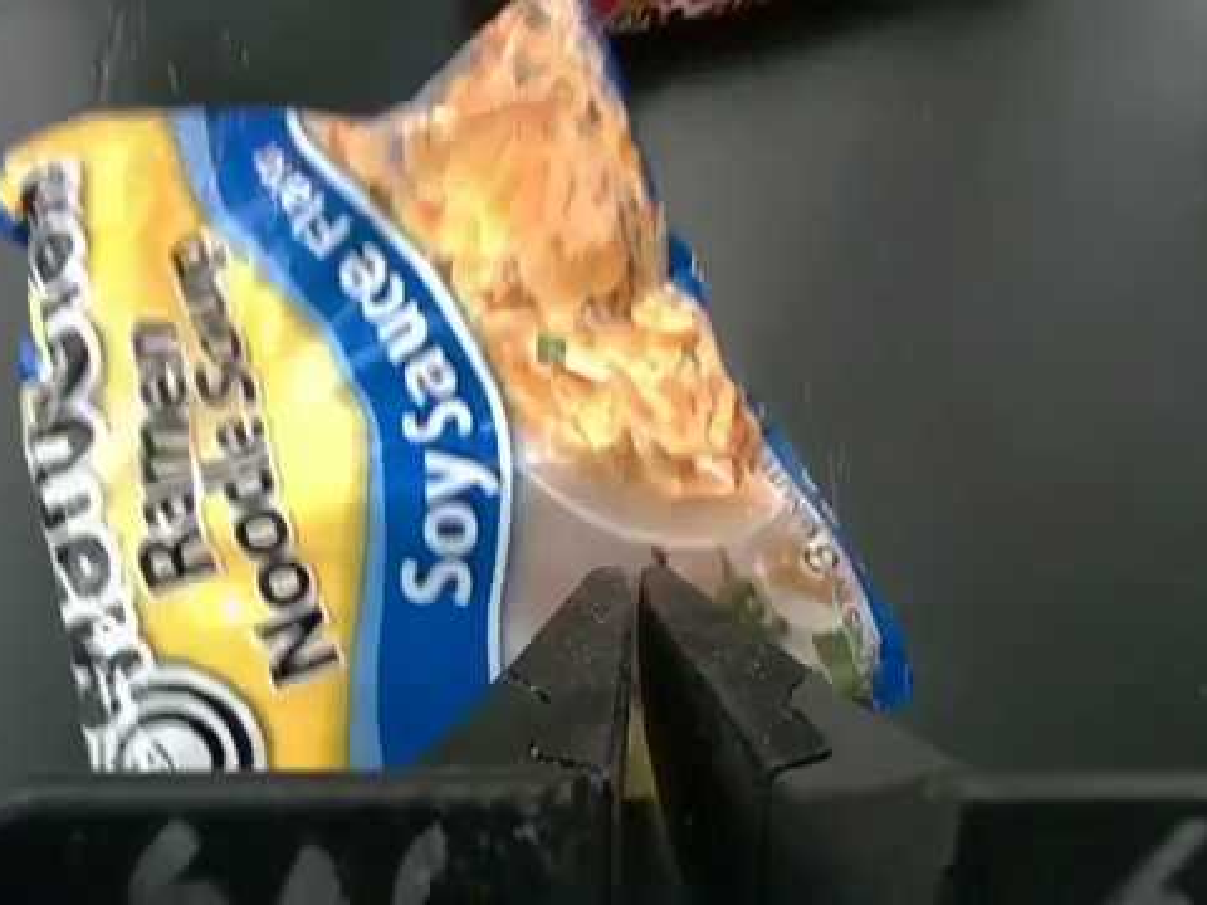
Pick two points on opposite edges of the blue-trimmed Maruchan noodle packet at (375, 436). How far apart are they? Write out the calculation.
Physical size ≈ 9.4 cm
Edges: (41, 522), (718, 349)
Apparent size = √((718 − 41)² + (522 − 349)²) = 699 px
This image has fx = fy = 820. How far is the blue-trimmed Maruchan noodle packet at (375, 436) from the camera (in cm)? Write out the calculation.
Distance from the camera = focal length × physical size ÷ apparent size = 820 × 9.4 ÷ 699 = 11.0 cm
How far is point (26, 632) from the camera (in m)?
0.130
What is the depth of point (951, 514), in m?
0.140
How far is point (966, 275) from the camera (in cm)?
15.8
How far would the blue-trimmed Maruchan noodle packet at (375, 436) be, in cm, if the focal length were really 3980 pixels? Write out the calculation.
Distance from the camera = focal length × physical size ÷ apparent size = 3980 × 9.4 ÷ 699 = 53.5 cm
